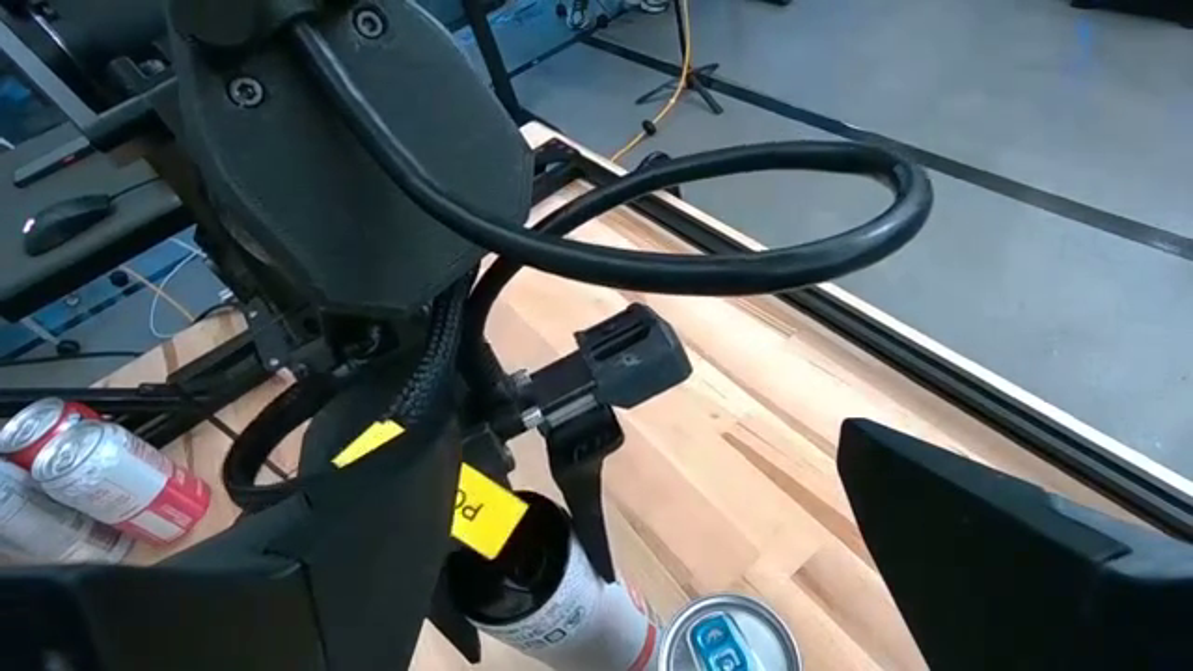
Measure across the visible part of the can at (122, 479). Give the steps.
Actual size ~ 6.9 cm
Opposite edges: (102, 521), (142, 441)
Size in pixels = sqrt((142 - 102)**2 + (521 - 441)**2) = 89 px
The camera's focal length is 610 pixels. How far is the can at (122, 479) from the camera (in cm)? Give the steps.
Depth = focal length * actual size / size in pixels = 610 * 6.9 / 89 = 47.3 cm
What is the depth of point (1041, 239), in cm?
163.3
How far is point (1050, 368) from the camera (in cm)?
138.3
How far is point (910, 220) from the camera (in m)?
0.108
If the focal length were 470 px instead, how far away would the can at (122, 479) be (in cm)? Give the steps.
Depth = focal length * actual size / size in pixels = 470 * 6.9 / 89 = 36.4 cm
